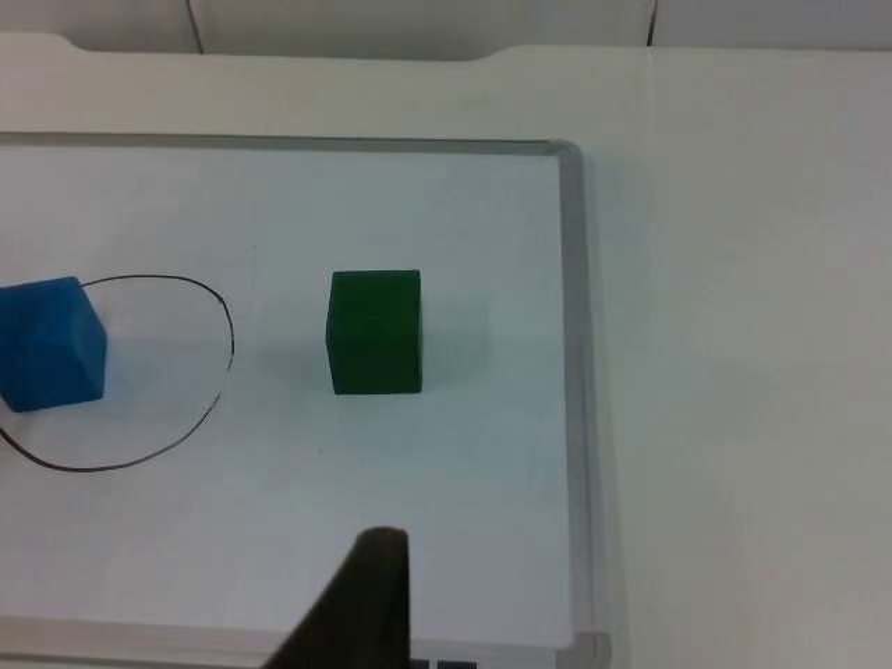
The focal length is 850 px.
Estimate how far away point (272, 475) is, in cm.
43.8
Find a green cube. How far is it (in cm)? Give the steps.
Pixel: (372, 331)
Endpoints: (374, 271), (374, 393)
Size in pixels = 393 - 271 = 122 px
Real size ~ 6.7 cm
Distance = focal length * real size / size in pixels = 850 * 6.7 / 122 = 46.7 cm
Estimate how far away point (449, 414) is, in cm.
46.0
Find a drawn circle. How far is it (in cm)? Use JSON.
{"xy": [169, 321], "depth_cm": 51.5}
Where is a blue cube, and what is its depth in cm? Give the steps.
Pixel: (53, 342)
Endpoints: (53, 280), (53, 406)
Size in pixels = 406 - 280 = 126 px
Real size ~ 6.8 cm
Distance = focal length * real size / size in pixels = 850 * 6.8 / 126 = 45.9 cm
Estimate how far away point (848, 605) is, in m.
0.385
